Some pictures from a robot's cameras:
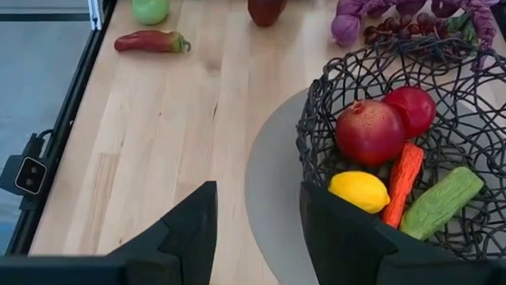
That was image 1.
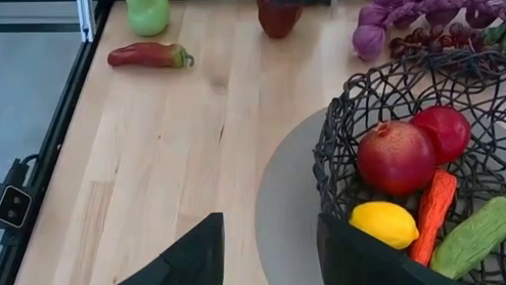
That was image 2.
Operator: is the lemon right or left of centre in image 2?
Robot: right
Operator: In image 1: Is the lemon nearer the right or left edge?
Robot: right
